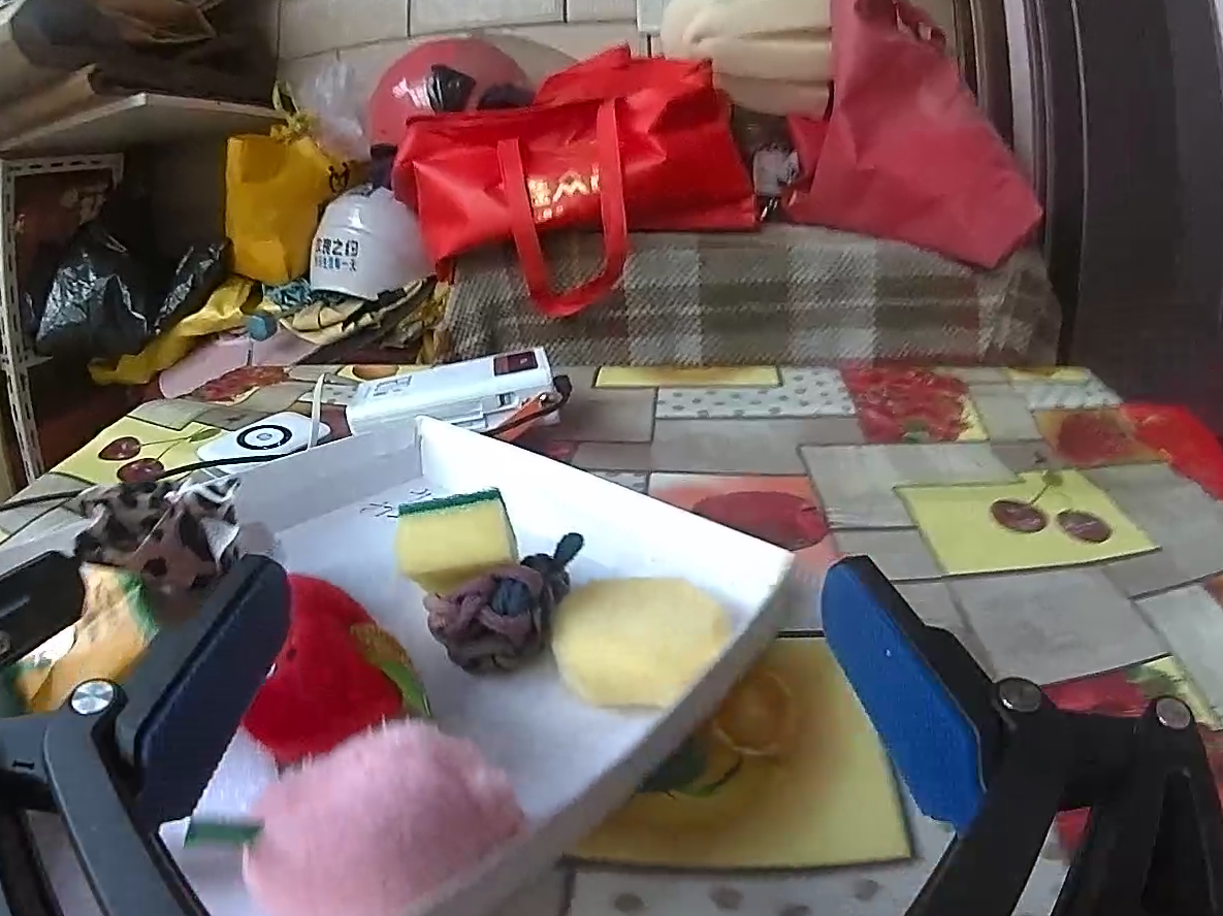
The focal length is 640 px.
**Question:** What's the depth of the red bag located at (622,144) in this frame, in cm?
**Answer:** It's about 63.7cm away.

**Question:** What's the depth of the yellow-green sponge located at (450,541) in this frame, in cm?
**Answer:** It's about 22.9cm away.

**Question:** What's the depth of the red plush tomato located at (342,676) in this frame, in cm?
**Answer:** It's about 15.9cm away.

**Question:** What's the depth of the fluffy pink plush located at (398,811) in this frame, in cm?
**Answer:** It's about 11.0cm away.

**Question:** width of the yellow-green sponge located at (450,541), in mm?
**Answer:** I'd put it at 33mm.

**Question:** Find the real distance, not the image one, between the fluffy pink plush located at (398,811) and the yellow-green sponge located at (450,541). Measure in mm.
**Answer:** About 123mm.

